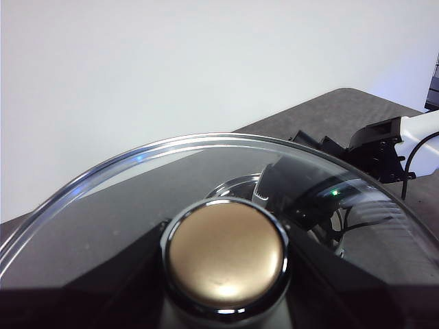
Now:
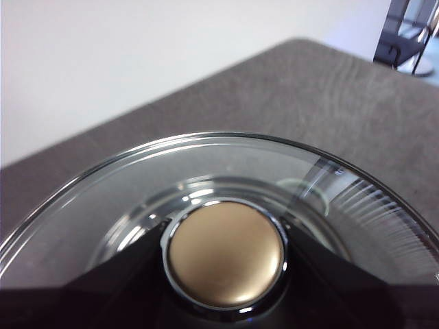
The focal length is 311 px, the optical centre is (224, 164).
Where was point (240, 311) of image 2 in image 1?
moved
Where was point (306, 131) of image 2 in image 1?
hidden
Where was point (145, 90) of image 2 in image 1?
[223, 125]
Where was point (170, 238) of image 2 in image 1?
moved
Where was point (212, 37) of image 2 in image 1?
[273, 88]
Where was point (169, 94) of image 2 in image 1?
[239, 129]
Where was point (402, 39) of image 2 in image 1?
out of view
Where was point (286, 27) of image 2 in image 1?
[334, 79]
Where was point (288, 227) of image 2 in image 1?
on the gripper
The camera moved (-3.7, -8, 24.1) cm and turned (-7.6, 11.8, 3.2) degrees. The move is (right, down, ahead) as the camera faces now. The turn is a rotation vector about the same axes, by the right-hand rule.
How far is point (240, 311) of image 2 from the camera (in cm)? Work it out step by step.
In image 1: it moved, so can't triangulate
Estimated depth ≈ 8.7 cm
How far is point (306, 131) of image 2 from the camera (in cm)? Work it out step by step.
In image 1: hidden, so can't triangulate
Estimated depth ≈ 62.6 cm
